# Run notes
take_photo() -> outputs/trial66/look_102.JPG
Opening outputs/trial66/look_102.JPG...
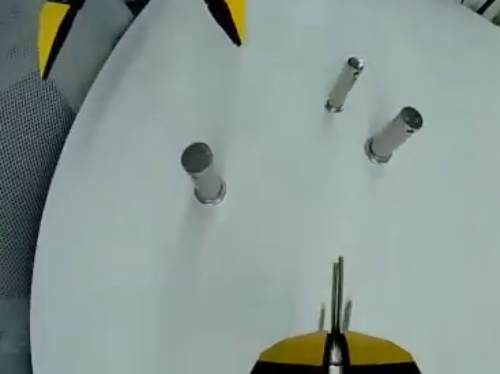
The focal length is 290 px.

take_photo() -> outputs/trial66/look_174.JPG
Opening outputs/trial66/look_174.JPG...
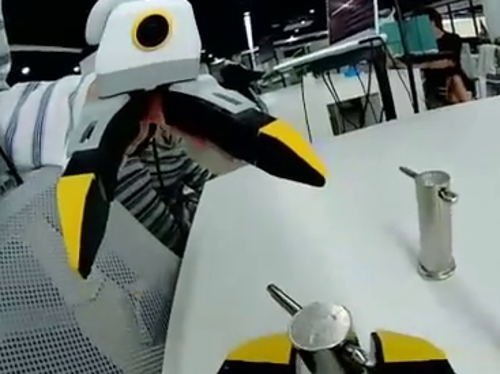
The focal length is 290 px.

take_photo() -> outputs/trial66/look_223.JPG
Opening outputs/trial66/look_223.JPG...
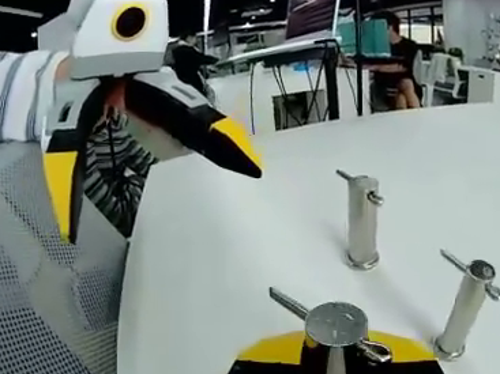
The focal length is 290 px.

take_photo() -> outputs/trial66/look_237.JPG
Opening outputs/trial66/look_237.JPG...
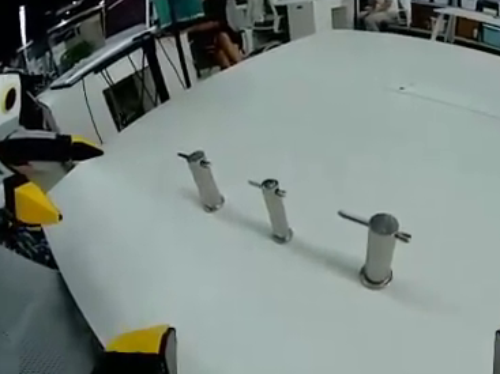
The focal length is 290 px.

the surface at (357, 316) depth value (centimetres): 18.2
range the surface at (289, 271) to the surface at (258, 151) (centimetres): 19.2
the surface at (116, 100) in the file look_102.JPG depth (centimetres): 25.0
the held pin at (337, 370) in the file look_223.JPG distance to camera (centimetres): 7.3
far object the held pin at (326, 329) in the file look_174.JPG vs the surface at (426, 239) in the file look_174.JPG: surface at (426, 239) in the file look_174.JPG
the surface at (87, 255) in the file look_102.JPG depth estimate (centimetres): 20.8
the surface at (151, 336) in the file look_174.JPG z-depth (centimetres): 20.6
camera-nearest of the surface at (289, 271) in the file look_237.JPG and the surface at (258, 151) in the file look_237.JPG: surface at (289, 271) in the file look_237.JPG
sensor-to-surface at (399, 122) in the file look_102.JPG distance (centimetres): 18.0
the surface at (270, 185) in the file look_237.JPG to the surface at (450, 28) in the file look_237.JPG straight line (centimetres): 521.7
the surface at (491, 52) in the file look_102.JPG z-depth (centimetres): 29.8
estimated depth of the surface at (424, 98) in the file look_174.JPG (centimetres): 184.8
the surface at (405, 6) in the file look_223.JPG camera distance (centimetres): 469.6
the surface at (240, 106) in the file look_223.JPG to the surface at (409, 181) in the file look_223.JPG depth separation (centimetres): 173.1
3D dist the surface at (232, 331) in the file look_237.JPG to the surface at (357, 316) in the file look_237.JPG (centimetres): 9.5
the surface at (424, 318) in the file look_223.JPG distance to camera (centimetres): 13.3
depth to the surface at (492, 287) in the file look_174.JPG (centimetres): 11.1
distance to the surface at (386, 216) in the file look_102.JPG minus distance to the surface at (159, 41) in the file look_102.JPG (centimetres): -5.3
